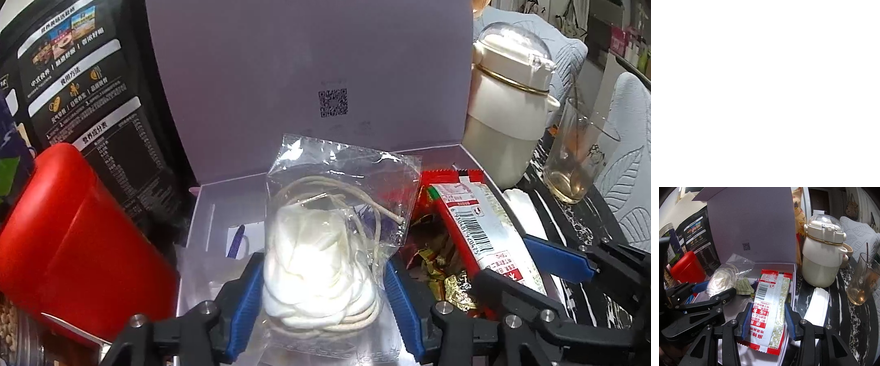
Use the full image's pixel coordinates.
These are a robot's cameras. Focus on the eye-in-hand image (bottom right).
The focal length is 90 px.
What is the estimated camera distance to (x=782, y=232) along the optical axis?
15.4 centimetres

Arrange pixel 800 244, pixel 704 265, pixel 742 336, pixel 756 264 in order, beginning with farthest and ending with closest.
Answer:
1. pixel 704 265
2. pixel 756 264
3. pixel 800 244
4. pixel 742 336

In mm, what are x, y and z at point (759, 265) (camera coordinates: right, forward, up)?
(-24, 214, 27)

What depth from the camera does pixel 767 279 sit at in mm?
141

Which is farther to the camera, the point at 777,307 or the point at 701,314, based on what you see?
the point at 777,307

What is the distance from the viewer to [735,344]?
0.047 meters

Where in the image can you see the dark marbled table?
[856,319]

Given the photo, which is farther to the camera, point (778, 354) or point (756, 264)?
point (756, 264)

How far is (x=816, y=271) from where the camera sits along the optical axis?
0.164 m

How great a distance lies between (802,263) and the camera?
0.648ft

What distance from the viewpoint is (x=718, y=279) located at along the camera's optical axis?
0.472 feet

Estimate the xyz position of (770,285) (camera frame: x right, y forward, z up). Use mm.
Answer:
(2, 133, -14)

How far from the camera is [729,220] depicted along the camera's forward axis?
0.159m

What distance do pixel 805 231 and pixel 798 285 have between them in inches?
5.15

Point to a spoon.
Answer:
(867, 250)

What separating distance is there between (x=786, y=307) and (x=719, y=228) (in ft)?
0.778

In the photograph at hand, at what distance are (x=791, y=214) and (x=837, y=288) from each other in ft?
0.696

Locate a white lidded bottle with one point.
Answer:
(821, 252)

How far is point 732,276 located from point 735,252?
0.082 m

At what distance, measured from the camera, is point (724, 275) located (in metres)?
0.151

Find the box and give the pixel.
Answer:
[793,272]
